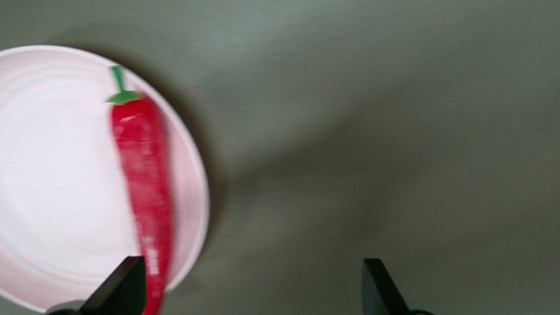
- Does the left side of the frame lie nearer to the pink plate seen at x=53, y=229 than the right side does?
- Yes
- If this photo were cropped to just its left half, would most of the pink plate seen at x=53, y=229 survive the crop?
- Yes
